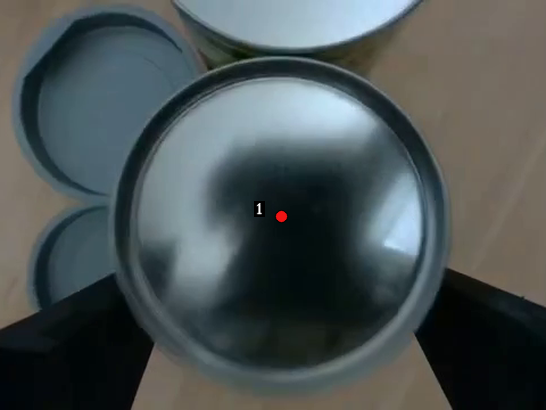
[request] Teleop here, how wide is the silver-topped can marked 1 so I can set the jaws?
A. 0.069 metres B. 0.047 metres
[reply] A.
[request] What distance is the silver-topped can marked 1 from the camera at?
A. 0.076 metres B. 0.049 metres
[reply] A.
